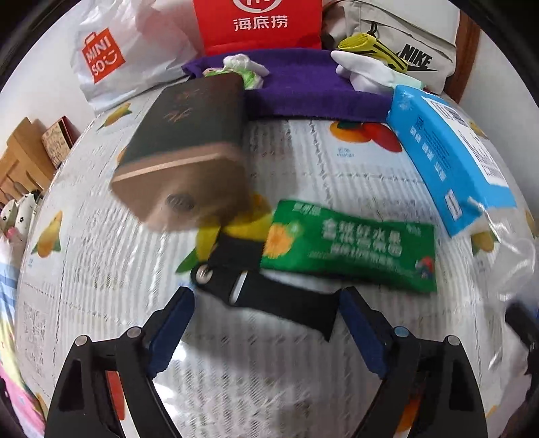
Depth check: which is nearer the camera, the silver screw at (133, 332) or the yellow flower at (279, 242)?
The silver screw.
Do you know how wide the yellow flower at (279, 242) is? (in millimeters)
~15 millimeters.
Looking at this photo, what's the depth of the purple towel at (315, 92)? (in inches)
~6.3 inches.
